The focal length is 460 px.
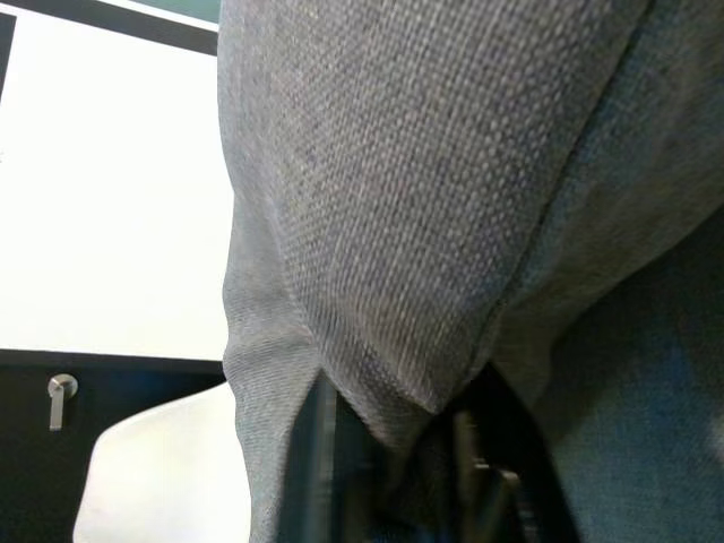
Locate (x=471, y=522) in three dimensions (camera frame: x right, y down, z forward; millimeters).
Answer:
(16, 36, 64)

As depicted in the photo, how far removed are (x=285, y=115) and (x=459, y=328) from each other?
0.039 meters

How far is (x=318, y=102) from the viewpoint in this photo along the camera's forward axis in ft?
0.205

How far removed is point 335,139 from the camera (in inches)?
2.39

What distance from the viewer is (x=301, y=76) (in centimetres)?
6.5

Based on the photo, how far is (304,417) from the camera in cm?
6.8

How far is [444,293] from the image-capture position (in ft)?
0.189

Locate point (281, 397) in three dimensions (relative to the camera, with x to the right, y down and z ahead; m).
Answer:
(-0.021, 0.036, 0.124)

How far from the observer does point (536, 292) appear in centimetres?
6.9

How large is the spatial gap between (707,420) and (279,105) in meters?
0.116

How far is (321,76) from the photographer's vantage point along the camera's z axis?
6.2 centimetres

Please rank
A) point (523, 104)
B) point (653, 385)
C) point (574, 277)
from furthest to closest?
point (653, 385), point (574, 277), point (523, 104)

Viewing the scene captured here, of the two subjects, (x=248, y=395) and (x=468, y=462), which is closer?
(x=468, y=462)

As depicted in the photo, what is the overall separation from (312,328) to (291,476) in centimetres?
2.1

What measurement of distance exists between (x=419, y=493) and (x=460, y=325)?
0.026 m

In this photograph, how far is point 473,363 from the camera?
0.066 meters

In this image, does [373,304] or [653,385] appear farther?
[653,385]

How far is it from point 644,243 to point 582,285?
13 mm

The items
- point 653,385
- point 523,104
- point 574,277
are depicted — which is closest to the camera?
point 523,104

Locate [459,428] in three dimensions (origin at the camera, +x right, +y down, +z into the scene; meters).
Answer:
(0.014, 0.023, 0.065)

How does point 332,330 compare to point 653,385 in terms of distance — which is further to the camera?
point 653,385

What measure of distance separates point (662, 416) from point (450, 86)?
0.103 m

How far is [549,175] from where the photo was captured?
0.056m
